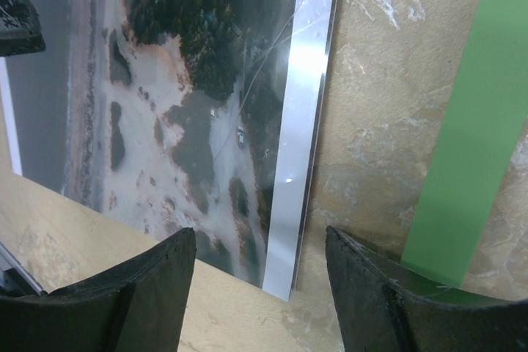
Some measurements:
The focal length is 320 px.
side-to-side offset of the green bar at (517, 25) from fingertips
It comes to 7.3 cm right.

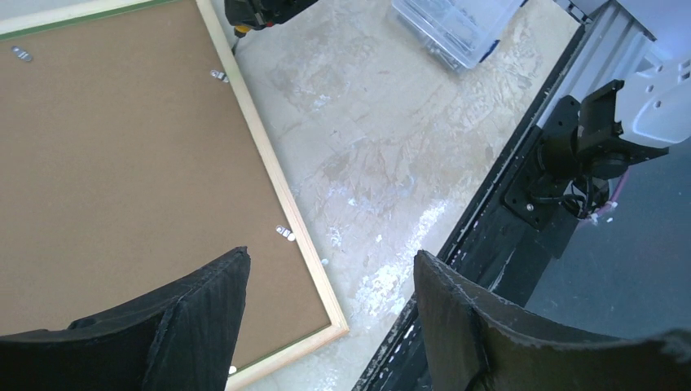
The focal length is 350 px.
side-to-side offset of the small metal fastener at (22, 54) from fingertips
It comes to 33.2 cm left.

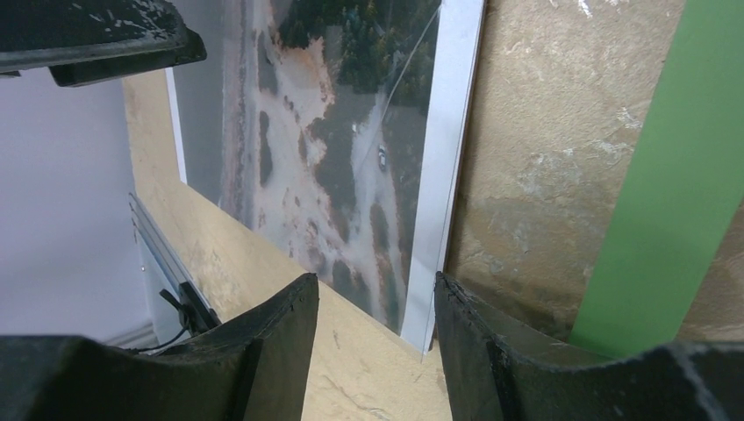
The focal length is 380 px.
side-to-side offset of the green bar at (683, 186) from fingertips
It comes to 6.7 cm right.

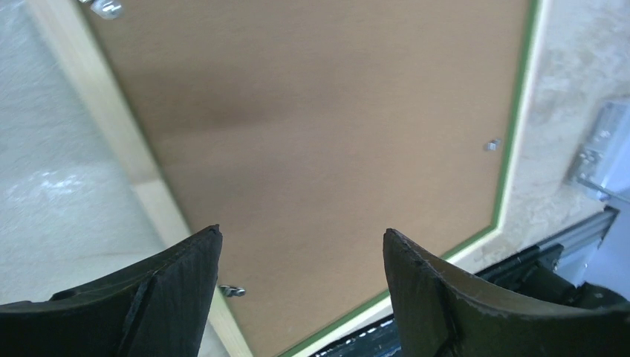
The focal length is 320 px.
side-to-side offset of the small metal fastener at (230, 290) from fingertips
It comes to 5.7 cm left.

